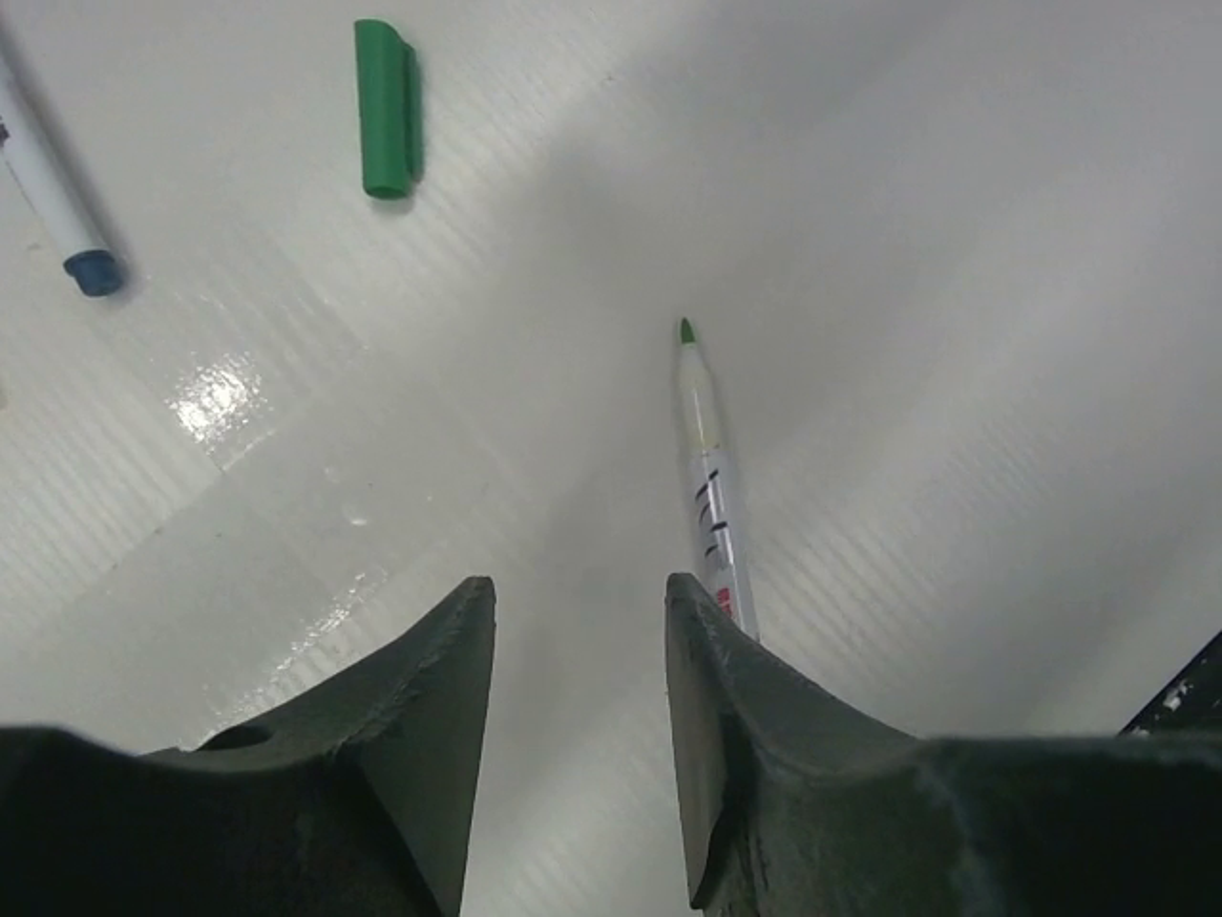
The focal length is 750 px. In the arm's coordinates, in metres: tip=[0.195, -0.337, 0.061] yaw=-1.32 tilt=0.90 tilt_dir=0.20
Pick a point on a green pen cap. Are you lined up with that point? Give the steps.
Green pen cap: pixel (388, 67)
Going straight down, the gripper lands at: (575, 573)
Error right in the picture: about -0.047 m
Error up in the picture: about 0.126 m
Picture right, in the arm's axes = (cos(yaw), sin(yaw)) = (cos(-1.32), sin(-1.32)) = (0.248, -0.969)
Picture up, in the arm's axes = (-sin(yaw), cos(yaw)) = (0.969, 0.248)
Move = error right * picture right + error up * picture up = -0.047 * (0.248, -0.969) + 0.126 * (0.969, 0.248) = (0.110, 0.077) m
Goal = tip + move = (0.195, -0.337) + (0.110, 0.077) = (0.305, -0.260) m
Distance to move = sqrt(0.110^2 + 0.077^2) = 0.134 m
Lined up (within 0.02 m)? 0.134 >= 0.02, so no
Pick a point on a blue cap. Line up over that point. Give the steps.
Blue cap: pixel (96, 272)
Going straight down, the gripper lands at: (575, 573)
Error right in the picture: about -0.116 m
Error up in the picture: about 0.074 m
Picture right, in the arm's axes = (cos(yaw), sin(yaw)) = (cos(-1.32), sin(-1.32)) = (0.248, -0.969)
Picture up, in the arm's axes = (-sin(yaw), cos(yaw)) = (0.969, 0.248)
Move = error right * picture right + error up * picture up = -0.116 * (0.248, -0.969) + 0.074 * (0.969, 0.248) = (0.043, 0.131) m
Goal = tip + move = (0.195, -0.337) + (0.043, 0.131) = (0.238, -0.206) m
Distance to move = sqrt(0.043^2 + 0.131^2) = 0.138 m
Lined up before the move (within 0.02 m)? 0.138 >= 0.02, so no
